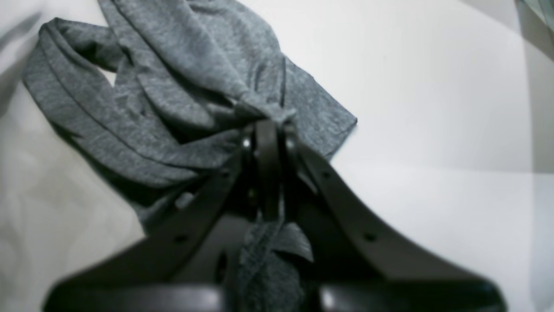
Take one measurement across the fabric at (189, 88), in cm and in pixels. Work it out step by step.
Physical span ≈ 20.2 cm
Edges: (98, 171), (263, 21)
Span in the image = √((263 - 98)² + (171 - 21)²) = 223 px
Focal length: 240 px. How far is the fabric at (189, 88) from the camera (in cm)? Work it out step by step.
Depth = focal length × physical span / span in the image = 240 × 20.2 / 223 = 21.7 cm
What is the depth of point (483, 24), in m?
0.347
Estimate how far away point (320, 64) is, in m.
0.272
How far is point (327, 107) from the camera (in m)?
0.248
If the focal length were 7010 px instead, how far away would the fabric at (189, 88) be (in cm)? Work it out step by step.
Depth = focal length × physical span / span in the image = 7010 × 20.2 / 223 = 635.0 cm
